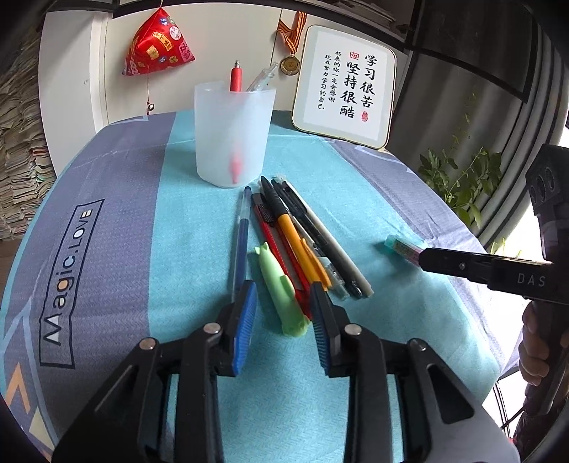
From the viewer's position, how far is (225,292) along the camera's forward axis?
0.13 meters

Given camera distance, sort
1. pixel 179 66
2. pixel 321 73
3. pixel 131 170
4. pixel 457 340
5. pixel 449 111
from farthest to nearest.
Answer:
pixel 449 111
pixel 179 66
pixel 321 73
pixel 131 170
pixel 457 340

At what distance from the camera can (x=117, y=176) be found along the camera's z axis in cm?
19.2

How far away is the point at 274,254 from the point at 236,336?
0.274 feet

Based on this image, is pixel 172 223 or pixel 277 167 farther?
pixel 277 167

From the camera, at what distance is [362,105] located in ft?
1.14

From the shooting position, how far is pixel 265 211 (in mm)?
180

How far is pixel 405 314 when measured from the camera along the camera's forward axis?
0.458 ft

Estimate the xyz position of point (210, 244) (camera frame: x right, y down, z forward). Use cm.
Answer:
(-5.6, 0.9, 15.5)

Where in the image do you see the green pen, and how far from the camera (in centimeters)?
(279,287), 12.9 centimeters

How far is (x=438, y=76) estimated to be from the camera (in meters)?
0.52

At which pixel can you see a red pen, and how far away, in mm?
(235,77), 180 mm

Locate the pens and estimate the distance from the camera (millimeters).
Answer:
[295, 235], 157 millimeters

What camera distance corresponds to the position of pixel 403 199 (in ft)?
0.86

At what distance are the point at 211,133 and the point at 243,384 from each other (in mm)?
188

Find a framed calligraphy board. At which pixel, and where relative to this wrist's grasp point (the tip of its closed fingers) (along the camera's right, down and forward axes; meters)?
(347, 89), offset (0.115, -0.302, 0.203)

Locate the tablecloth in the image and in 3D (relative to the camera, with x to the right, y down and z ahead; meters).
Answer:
(117, 228), at (-0.142, -0.003, 0.145)

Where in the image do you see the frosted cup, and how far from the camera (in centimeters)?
(233, 134), 17.0 centimeters

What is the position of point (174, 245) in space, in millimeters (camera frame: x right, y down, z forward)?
(-83, 10, 147)

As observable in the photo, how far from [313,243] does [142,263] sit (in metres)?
0.13

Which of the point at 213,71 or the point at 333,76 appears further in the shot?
the point at 213,71

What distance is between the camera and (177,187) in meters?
0.20

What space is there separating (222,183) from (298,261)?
0.11 meters
